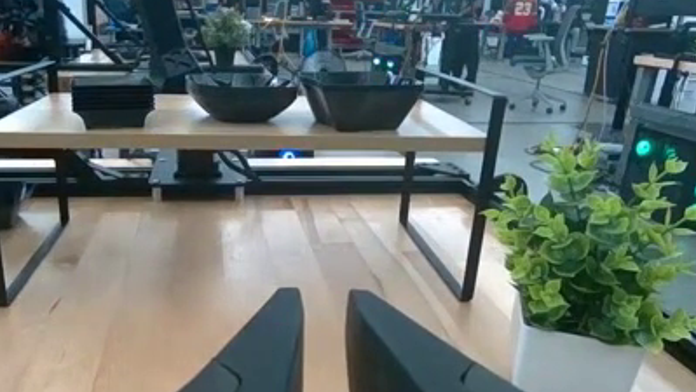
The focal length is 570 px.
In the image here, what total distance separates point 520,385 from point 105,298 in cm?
33.0

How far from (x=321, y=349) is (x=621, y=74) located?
3.38m

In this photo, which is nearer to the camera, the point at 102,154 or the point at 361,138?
the point at 361,138

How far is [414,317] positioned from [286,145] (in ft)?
0.59

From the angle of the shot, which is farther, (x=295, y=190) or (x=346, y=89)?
(x=295, y=190)

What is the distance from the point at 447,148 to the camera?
47.6cm

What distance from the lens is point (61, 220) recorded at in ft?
2.00

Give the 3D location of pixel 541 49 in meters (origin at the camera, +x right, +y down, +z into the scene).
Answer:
(1.167, -0.891, 3.743)

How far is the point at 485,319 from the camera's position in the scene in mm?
493

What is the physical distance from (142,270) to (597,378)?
0.38 m

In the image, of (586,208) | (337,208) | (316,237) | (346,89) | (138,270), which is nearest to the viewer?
(586,208)

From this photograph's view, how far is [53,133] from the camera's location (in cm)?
39.9

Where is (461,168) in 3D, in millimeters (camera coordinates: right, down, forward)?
(160, -39, 859)

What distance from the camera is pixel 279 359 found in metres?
0.07

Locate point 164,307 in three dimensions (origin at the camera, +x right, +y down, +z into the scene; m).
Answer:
(-0.154, 0.094, 0.458)

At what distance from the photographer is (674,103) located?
3053 mm

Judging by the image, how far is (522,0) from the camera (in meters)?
3.65

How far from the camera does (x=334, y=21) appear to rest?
11.206 ft

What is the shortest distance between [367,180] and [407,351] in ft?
2.33

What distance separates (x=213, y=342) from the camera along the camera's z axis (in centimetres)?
41.7

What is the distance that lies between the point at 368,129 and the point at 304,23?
3052 millimetres

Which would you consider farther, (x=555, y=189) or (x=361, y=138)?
(x=361, y=138)

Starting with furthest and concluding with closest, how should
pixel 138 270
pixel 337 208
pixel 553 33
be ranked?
pixel 553 33
pixel 337 208
pixel 138 270
